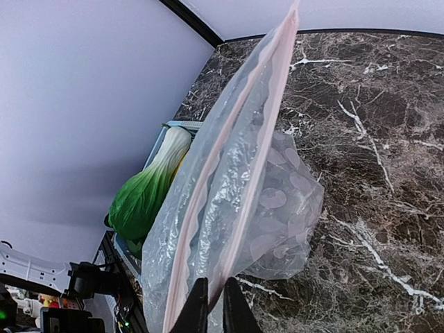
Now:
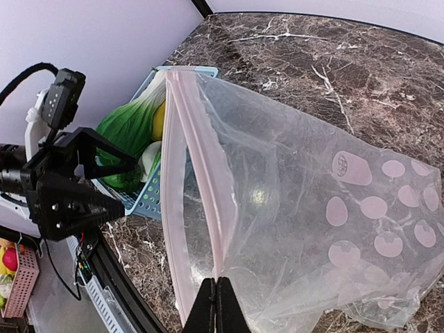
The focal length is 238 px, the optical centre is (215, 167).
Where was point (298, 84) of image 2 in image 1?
[325, 128]
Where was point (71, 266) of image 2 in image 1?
[111, 323]
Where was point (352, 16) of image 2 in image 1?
[374, 25]
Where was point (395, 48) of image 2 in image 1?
[432, 61]
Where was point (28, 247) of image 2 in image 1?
[71, 300]
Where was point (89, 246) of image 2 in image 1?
[125, 308]
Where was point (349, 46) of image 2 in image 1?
[378, 68]
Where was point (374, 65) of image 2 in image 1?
[411, 90]
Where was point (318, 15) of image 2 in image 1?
[335, 29]
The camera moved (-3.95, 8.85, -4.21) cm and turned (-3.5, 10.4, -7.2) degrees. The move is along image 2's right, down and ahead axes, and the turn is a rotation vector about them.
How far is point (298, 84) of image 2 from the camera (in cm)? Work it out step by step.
Match in image 1: (325, 128)
Lens distortion: too large to triangulate
Estimated depth ≈ 39.8 cm
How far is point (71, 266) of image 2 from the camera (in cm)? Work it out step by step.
Match in image 1: (111, 323)
Lens distortion: too large to triangulate
Estimated depth ≈ 50.4 cm
